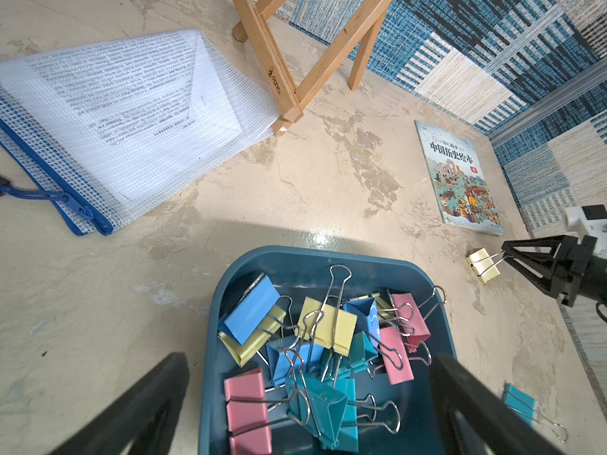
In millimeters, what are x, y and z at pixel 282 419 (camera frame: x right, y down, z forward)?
(-18, 151, 218)

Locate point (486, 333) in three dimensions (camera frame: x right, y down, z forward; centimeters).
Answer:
(29.1, 15.8, 39.7)

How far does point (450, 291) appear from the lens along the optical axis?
0.395m

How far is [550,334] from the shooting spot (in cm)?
49.4

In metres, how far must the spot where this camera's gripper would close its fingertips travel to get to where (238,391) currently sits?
0.136

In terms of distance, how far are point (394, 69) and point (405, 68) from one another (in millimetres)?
24

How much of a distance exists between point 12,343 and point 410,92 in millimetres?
741

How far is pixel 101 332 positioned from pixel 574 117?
973 mm

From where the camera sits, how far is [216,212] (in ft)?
0.860

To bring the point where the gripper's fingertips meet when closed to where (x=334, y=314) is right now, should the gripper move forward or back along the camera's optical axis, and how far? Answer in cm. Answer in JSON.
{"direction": "forward", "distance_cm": 13.6}

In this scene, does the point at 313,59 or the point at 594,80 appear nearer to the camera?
the point at 313,59

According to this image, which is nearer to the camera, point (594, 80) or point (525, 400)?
point (525, 400)

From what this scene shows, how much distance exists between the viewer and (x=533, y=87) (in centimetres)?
62.7

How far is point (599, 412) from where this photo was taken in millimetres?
476

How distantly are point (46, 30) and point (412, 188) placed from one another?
1.636 feet

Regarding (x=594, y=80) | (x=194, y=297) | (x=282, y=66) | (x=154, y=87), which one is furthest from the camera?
(x=594, y=80)

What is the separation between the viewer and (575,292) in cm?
35.5

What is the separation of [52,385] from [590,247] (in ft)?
1.938

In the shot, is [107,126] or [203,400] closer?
[203,400]

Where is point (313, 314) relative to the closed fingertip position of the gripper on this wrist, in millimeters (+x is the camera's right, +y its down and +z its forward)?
(6, 26, 137)

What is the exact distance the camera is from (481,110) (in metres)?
0.679

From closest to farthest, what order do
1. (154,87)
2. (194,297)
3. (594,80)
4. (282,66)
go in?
(194,297), (154,87), (282,66), (594,80)

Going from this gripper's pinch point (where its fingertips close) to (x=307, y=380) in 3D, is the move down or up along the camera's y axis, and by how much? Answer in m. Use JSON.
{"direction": "down", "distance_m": 0.073}

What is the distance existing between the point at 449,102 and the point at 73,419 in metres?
0.833

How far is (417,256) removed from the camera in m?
0.386

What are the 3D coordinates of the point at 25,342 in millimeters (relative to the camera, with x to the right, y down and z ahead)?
(-178, 69, 171)

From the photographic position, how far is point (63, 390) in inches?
6.74
